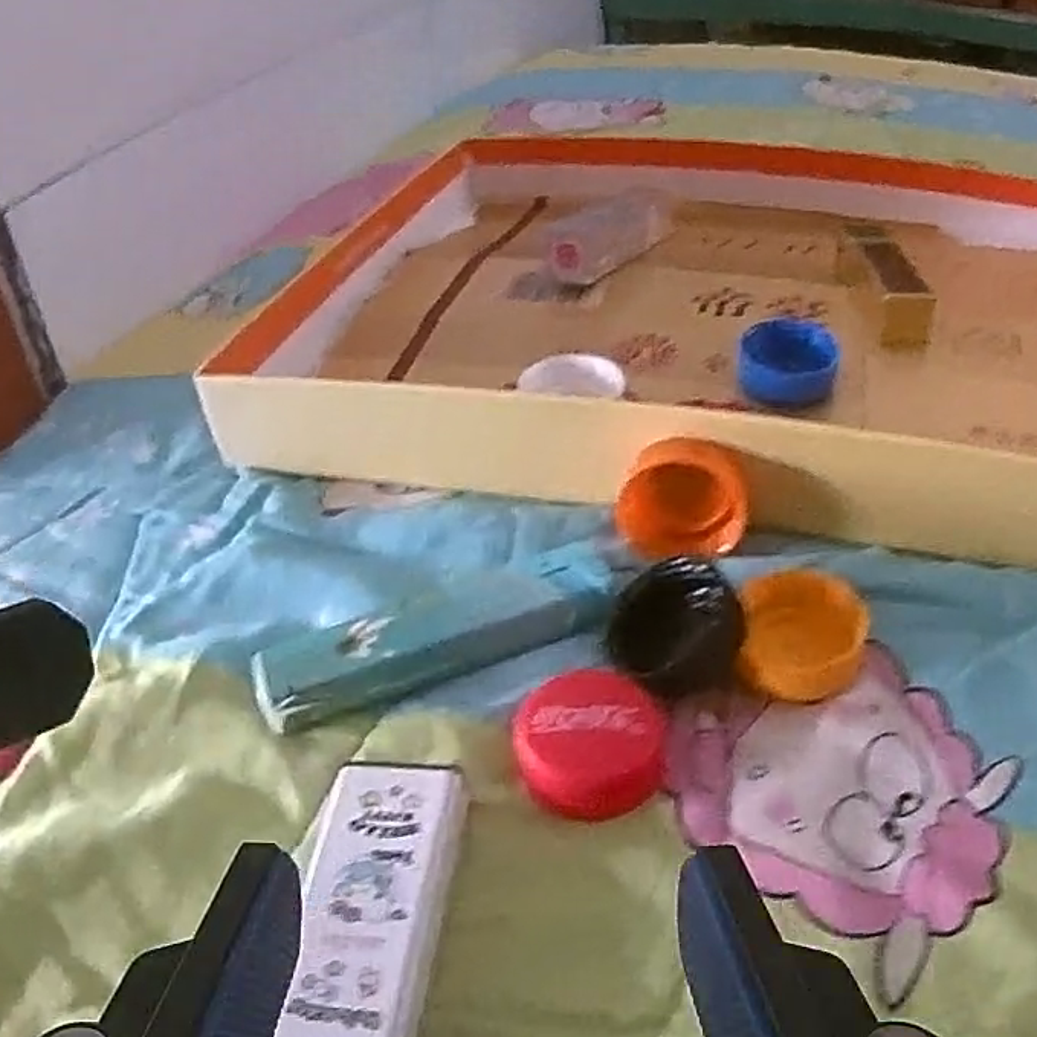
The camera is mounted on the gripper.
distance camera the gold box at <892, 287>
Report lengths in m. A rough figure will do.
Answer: 0.27m from the camera.
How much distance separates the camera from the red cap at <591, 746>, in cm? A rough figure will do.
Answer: It's about 18cm away.
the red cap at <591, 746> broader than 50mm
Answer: no
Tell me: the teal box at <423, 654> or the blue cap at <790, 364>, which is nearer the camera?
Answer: Going with the teal box.
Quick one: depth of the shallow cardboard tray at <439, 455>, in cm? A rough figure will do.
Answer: 25cm from the camera.
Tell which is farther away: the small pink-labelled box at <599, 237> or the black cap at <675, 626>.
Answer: the small pink-labelled box
